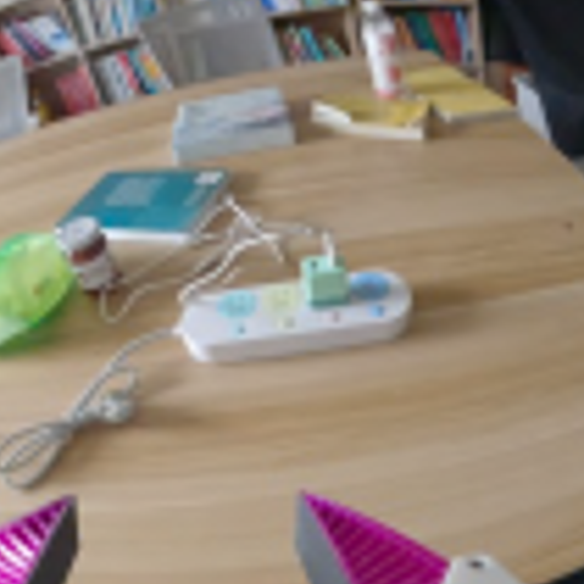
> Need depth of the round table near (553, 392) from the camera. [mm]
408 mm
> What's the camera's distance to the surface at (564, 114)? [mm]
1659 mm
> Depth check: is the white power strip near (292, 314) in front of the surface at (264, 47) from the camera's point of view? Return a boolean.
True
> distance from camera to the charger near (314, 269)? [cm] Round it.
46 cm
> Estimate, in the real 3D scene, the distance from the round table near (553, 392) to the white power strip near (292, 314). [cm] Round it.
27 cm
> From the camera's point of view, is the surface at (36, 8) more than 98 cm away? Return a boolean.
True
